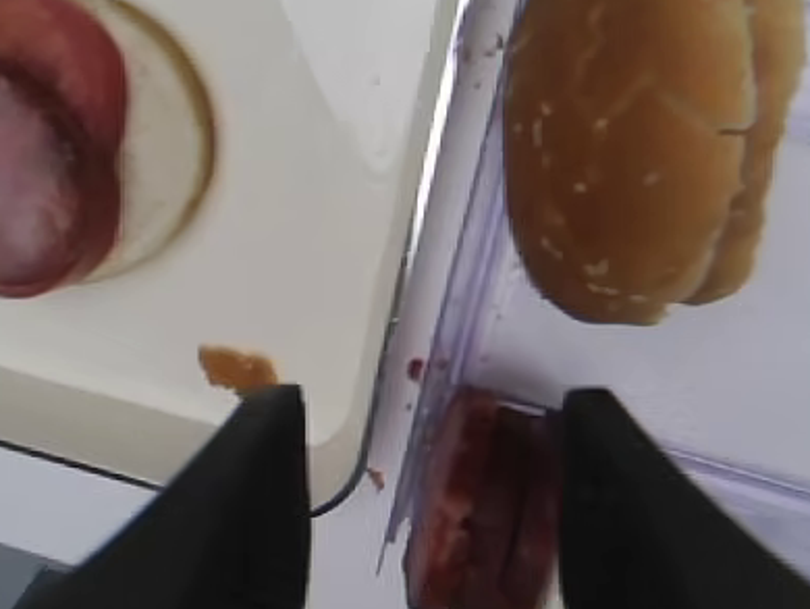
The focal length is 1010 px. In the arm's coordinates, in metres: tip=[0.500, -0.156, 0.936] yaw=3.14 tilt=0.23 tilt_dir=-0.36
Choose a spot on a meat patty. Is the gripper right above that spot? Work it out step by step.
Meat patty: pixel (11, 192)
Spot straight below the gripper: (526, 225)
Gap right in the picture ≈ -0.141 m
Gap up in the picture ≈ -0.015 m (measured parallel to the ground, though from here the point appears above the landing spot)
Picture right, in the arm's axes = (cos(yaw), sin(yaw)) = (cos(3.14), sin(3.14)) = (-1.000, 0.002)
Picture up, in the arm's axes = (-sin(yaw), cos(yaw)) = (-0.002, -1.000)
Move = gap right * picture right + gap up * picture up = -0.141 * (-1.000, 0.002) + (-0.015) * (-0.002, -1.000) = (0.141, 0.015) m
Target = tip + move = (0.500, -0.156) + (0.141, 0.015) = (0.641, -0.141) m
Length of the move = sqrt(0.141^2 + 0.015^2) = 0.142 m
Lined up (within 0.02 m)? 0.142 >= 0.02, so no
